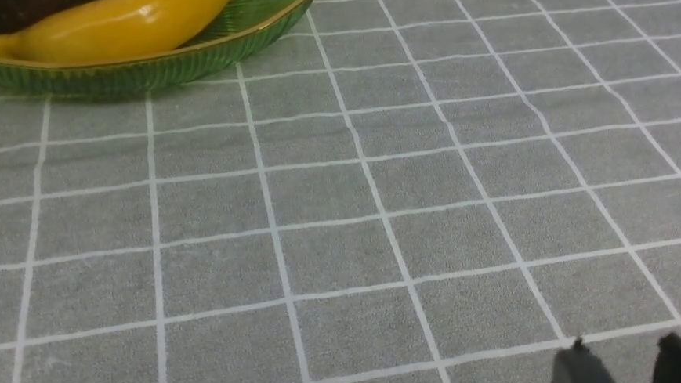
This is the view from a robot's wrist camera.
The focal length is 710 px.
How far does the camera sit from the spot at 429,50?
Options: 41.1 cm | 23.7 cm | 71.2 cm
41.1 cm
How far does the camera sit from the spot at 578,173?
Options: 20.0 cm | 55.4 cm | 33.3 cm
33.3 cm
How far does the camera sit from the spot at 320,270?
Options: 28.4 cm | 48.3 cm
28.4 cm
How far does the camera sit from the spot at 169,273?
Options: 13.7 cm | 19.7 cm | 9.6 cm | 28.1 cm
28.1 cm
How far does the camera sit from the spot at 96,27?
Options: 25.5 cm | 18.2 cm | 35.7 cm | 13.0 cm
35.7 cm
